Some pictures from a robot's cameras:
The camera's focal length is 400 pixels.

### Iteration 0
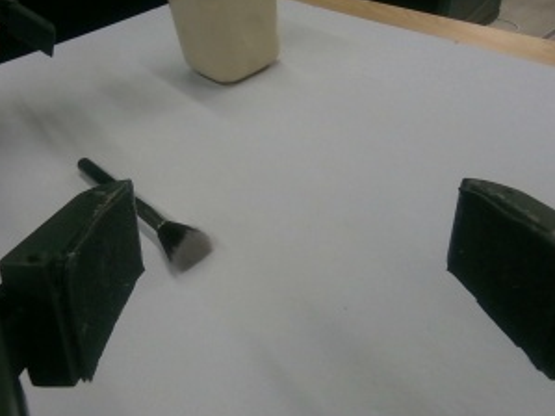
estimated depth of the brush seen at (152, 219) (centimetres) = 25.2
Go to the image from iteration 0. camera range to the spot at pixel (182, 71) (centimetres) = 43.1

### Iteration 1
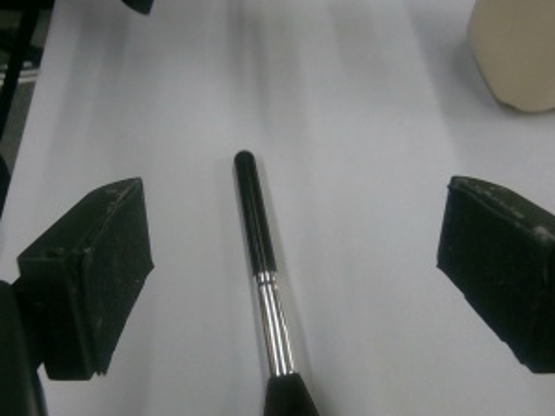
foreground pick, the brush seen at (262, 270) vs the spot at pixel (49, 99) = brush seen at (262, 270)
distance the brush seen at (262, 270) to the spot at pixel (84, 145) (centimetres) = 13.9

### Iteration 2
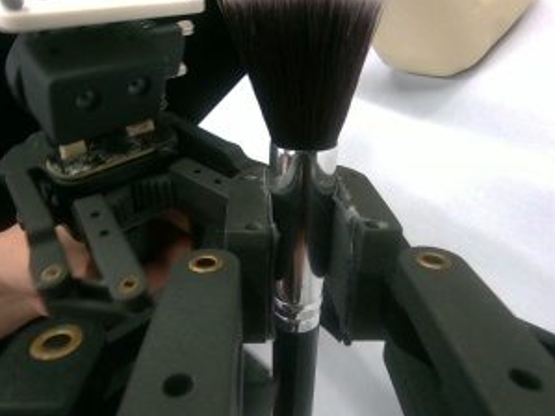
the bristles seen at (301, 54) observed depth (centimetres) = 7.6
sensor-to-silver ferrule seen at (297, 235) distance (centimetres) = 9.1
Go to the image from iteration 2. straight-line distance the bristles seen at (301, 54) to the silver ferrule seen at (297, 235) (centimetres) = 3.8
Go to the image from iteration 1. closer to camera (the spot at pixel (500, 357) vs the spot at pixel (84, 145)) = spot at pixel (500, 357)
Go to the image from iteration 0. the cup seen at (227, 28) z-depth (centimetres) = 35.5
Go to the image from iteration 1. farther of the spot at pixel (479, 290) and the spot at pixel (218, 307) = spot at pixel (218, 307)
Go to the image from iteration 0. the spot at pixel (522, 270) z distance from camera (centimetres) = 8.0
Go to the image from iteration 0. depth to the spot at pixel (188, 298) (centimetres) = 21.9
